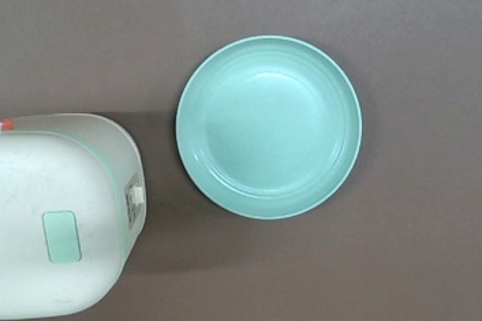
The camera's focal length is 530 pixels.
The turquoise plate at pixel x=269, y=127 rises 1.9 centimeters from the tabletop.
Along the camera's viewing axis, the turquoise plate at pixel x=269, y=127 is 58.3 centimeters out.
